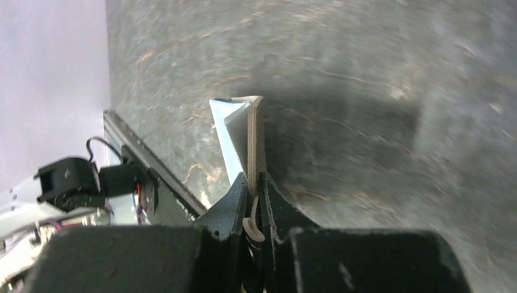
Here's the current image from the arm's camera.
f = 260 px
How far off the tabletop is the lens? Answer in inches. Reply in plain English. The camera is at 6.1 inches.
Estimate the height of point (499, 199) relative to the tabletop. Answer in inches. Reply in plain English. It's 0.0 inches up.
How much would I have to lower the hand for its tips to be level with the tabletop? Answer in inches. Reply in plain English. The drop is 2.5 inches.
